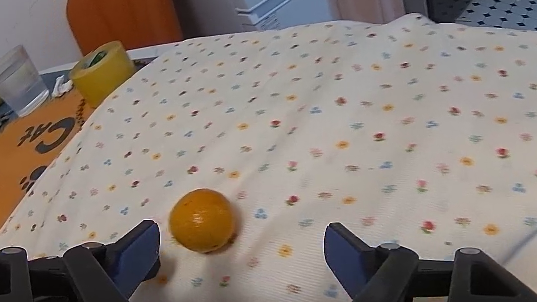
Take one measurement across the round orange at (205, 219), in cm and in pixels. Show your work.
Actual size ≈ 3.8 cm
Edge pixels: (190, 250), (219, 192)
Size in pixels = √((219 - 190)² + (250 - 192)²) = 65 px
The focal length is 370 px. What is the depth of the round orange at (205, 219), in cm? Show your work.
Distance from the camera = focal length · actual size / size in pixels = 370 · 3.8 / 65 = 21.6 cm
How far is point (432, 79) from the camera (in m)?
0.250
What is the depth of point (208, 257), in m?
0.216
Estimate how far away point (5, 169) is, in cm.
42.8
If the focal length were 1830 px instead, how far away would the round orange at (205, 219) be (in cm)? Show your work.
Distance from the camera = focal length · actual size / size in pixels = 1830 · 3.8 / 65 = 107.0 cm
